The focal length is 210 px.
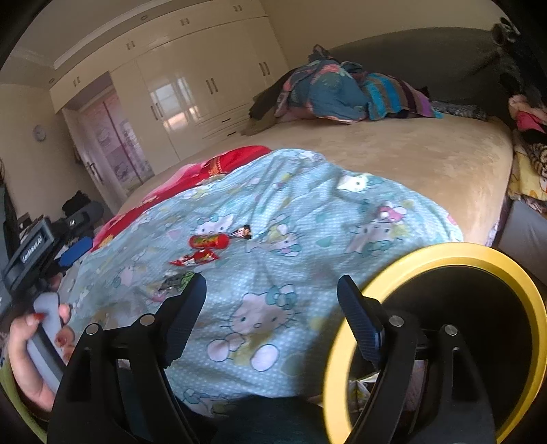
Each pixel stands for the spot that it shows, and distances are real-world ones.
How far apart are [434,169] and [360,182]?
8.76 inches

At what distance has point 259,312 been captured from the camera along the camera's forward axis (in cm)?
24.8

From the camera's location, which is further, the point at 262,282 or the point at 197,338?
the point at 262,282

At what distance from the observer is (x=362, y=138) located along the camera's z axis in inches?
27.84

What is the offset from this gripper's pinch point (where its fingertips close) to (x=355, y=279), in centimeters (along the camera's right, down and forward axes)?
(9.0, 2.4, 8.1)

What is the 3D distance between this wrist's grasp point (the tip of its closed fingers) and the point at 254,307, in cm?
14.7

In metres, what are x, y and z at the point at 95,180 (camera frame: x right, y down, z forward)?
(-2.322, -0.571, 1.995)

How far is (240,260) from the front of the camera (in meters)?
0.317

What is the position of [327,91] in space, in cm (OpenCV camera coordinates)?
(27.2, -65.1, 85.6)

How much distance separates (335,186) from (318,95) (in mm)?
735

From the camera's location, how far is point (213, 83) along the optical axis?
2.258 metres

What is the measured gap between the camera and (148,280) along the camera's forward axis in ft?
1.177

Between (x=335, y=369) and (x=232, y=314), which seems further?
(x=232, y=314)

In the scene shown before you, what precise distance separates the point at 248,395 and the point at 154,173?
290.6 cm

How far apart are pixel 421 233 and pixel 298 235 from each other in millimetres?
197

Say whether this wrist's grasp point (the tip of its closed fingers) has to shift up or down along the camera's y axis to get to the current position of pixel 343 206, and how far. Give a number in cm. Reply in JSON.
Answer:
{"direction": "up", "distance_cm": 6.7}

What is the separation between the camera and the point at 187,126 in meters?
2.395

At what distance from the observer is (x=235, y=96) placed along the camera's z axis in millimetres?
2450

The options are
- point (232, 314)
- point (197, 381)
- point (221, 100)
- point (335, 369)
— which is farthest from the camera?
point (221, 100)

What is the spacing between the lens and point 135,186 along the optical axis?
3125 millimetres

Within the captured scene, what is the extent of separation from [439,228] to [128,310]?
1.826 feet

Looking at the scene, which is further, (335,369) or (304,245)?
(304,245)

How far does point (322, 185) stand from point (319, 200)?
4.6cm

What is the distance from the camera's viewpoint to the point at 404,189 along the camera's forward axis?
1.094 ft

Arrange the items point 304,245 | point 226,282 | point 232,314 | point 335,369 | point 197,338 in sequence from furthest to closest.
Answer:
point 304,245 > point 226,282 > point 232,314 > point 197,338 > point 335,369

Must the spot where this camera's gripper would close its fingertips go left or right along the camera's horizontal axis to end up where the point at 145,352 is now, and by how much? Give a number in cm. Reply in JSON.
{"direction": "left", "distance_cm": 4.4}

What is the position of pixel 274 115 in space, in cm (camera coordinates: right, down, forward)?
(1.8, -85.2, 149.2)
